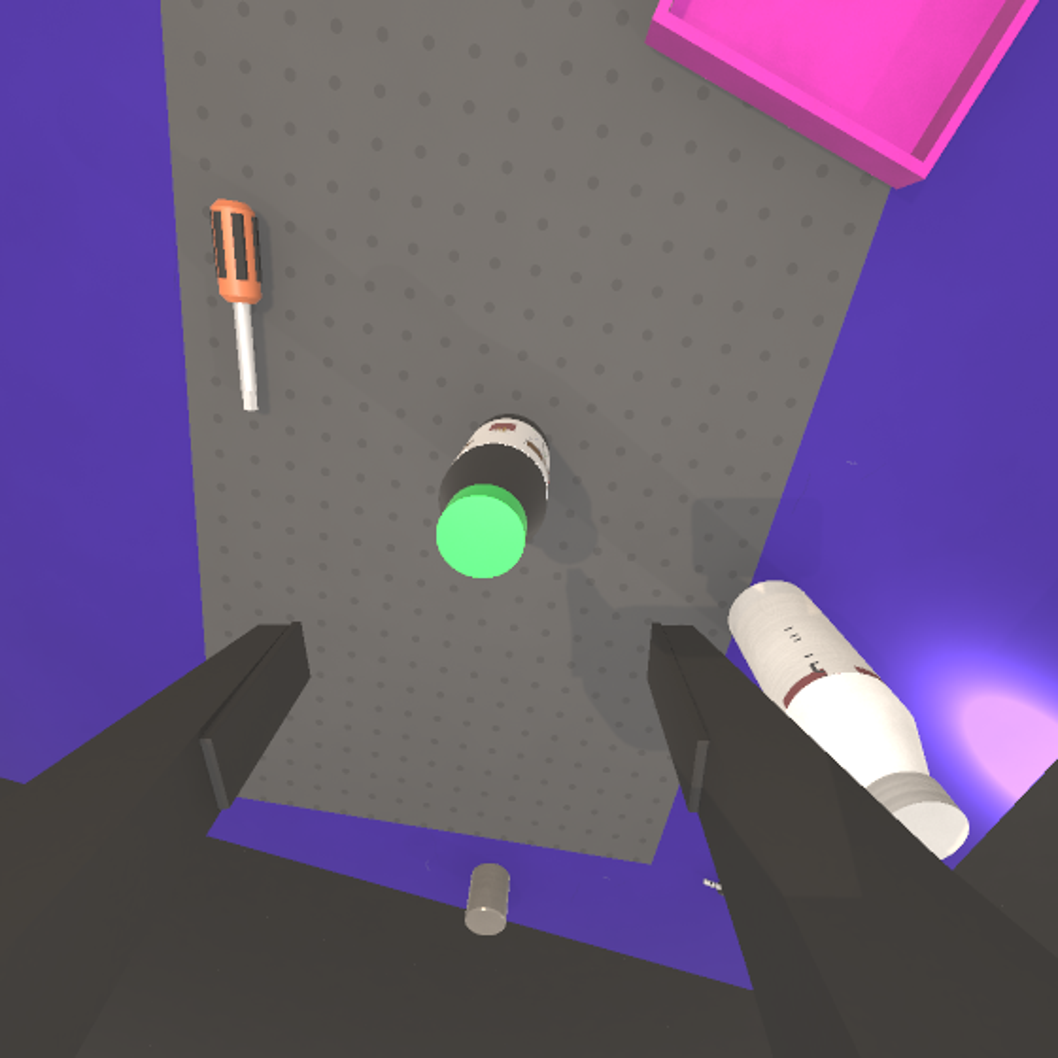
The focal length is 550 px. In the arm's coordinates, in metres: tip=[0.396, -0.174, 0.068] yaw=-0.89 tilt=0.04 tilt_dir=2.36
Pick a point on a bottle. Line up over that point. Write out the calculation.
Bottle: at (494, 495)
Spot straight below the gripper: (520, 473)
Error right in the image: about -0.007 m
Error up in the image: about -0.001 m
Image right, in the arm's axes = (cos(yaw), sin(yaw)) = (cos(-0.89), sin(-0.89)) = (0.629, -0.777)
Image up, in the arm's axes = (-sin(yaw), cos(yaw)) = (0.777, 0.629)
Move = error right * image right + error up * image up = -0.007 * (0.629, -0.777) + (-0.001) * (0.777, 0.629) = (-0.005, 0.005) m
Target = tip + move = (0.396, -0.174) + (-0.005, 0.005) = (0.391, -0.169) m
Length of the move = sqrt((-0.005)^2 + 0.005^2) = 0.007 m
Lined up before the move (within 0.02 m)? 0.007 < 0.02, so yes
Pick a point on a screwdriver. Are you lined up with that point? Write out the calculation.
Screwdriver: at (238, 280)
Spot straight below the gripper: (520, 473)
Error right in the image: about -0.134 m
Error up in the image: about 0.070 m
Image right, in the arm's axes = (cos(yaw), sin(yaw)) = (cos(-0.89), sin(-0.89)) = (0.629, -0.777)
Image up, in the arm's axes = (-sin(yaw), cos(yaw)) = (0.777, 0.629)
Move = error right * image right + error up * image up = -0.134 * (0.629, -0.777) + 0.070 * (0.777, 0.629) = (-0.030, 0.148) m
Target = tip + move = (0.396, -0.174) + (-0.030, 0.148) = (0.366, -0.026) m
Length of the move = sqrt((-0.030)^2 + 0.148^2) = 0.151 m
Lined up (within 0.02 m)? 0.151 >= 0.02, so no
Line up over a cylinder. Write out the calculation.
Cylinder: at (488, 900)
Spot straight below the gripper: (520, 473)
Error right in the image: about -0.029 m
Error up in the image: about -0.329 m
Image right, in the arm's axes = (cos(yaw), sin(yaw)) = (cos(-0.89), sin(-0.89)) = (0.629, -0.777)
Image up, in the arm's axes = (-sin(yaw), cos(yaw)) = (0.777, 0.629)
Move = error right * image right + error up * image up = -0.029 * (0.629, -0.777) + (-0.329) * (0.777, 0.629) = (-0.274, -0.184) m
Target = tip + move = (0.396, -0.174) + (-0.274, -0.184) = (0.122, -0.358) m
Length of the move = sqrt((-0.274)^2 + (-0.184)^2) = 0.330 m
Lined up before the move (within 0.02 m)? 0.330 >= 0.02, so no
